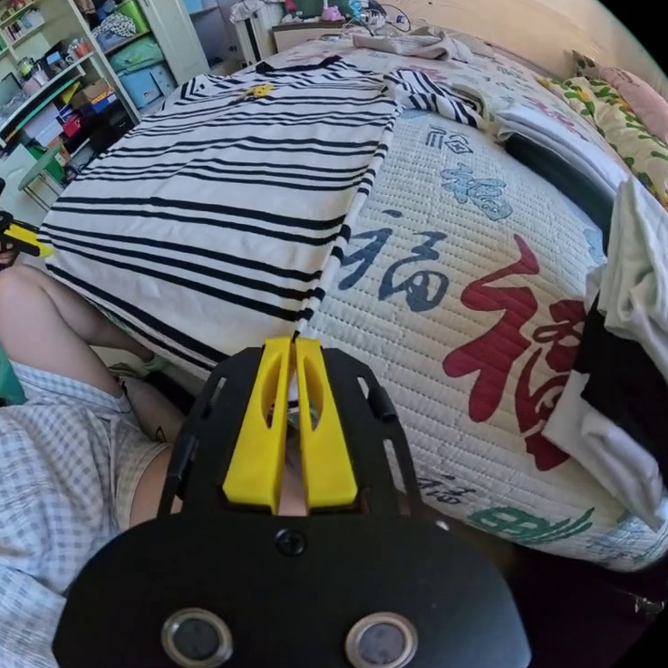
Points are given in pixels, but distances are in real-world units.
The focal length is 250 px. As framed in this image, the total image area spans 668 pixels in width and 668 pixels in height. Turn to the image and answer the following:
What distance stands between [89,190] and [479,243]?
605mm

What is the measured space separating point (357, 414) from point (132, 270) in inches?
11.96

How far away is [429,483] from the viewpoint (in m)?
0.198

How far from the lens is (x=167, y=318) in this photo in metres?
0.220

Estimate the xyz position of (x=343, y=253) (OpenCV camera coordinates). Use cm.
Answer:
(0.9, -6.9, 21.3)

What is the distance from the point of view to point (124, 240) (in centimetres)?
24.2

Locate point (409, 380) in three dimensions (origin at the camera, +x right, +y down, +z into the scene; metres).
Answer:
(0.056, 0.033, 0.183)

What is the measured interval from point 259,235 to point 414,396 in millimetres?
193

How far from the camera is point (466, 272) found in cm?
20.5

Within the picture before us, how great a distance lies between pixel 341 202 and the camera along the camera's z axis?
0.766 feet

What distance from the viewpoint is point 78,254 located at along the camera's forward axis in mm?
254

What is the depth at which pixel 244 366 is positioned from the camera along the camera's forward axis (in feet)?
0.313

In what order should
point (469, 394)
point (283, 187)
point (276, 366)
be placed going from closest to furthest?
point (276, 366) → point (469, 394) → point (283, 187)

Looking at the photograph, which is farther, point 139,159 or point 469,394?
point 139,159

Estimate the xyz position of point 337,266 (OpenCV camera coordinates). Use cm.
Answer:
(0.4, -5.6, 20.6)

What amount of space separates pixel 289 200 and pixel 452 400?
0.763 feet

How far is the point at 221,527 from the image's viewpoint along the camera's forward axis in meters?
0.041

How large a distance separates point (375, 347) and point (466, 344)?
7.1 centimetres

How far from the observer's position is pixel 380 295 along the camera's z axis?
0.201 metres

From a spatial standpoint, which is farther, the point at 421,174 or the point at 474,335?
the point at 421,174

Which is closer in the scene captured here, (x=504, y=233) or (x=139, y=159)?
(x=504, y=233)

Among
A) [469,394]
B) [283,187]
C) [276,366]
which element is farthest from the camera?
[283,187]

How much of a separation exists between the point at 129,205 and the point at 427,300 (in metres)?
0.395
